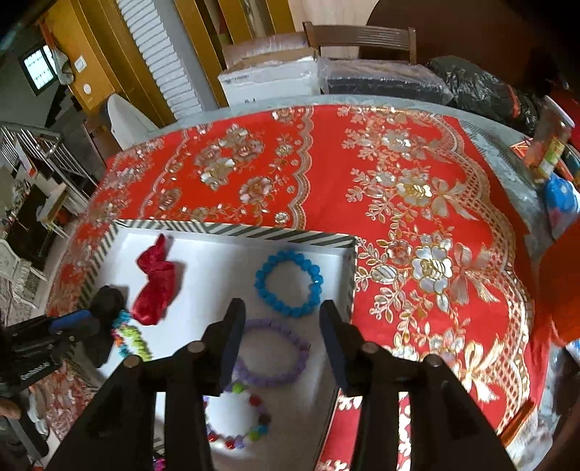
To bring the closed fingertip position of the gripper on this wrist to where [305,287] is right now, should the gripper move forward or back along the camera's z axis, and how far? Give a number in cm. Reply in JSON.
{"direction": "forward", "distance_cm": 6.7}

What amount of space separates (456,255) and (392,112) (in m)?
0.29

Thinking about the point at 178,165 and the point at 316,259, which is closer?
the point at 316,259

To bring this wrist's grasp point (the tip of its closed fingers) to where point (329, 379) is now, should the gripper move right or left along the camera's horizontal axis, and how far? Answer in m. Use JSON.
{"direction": "right", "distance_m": 0.038}

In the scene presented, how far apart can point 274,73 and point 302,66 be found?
2.79 inches

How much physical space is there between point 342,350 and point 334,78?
531 mm

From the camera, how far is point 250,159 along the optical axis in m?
0.31

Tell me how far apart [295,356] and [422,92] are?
583 mm

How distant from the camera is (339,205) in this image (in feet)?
0.78

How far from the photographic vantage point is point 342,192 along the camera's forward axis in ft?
0.81

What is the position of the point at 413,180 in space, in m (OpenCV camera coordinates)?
(0.167, -0.084, 0.233)

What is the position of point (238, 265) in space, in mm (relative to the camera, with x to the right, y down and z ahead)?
(-42, 18, 221)

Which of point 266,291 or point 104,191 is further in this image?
point 104,191

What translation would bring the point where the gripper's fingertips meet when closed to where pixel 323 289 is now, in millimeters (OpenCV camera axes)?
(37, 0, 62)

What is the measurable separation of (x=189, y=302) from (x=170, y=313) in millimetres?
27

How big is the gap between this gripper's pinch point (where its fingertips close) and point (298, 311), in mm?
59

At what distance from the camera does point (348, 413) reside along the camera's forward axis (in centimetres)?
13.6

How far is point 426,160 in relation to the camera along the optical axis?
0.25 m

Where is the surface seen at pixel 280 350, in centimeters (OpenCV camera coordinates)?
(0.0, 8.6, 17.3)

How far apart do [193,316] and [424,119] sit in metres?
0.48

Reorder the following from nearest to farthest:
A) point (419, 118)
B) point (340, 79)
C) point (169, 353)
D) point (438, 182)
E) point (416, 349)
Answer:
1. point (416, 349)
2. point (169, 353)
3. point (438, 182)
4. point (419, 118)
5. point (340, 79)

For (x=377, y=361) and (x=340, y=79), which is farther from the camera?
(x=340, y=79)

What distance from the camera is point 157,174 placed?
36.3 cm

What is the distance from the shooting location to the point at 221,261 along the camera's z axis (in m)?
0.23

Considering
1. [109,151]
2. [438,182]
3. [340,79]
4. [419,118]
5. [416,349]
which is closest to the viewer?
[416,349]

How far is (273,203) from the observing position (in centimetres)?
25.8

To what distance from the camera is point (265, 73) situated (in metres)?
0.41
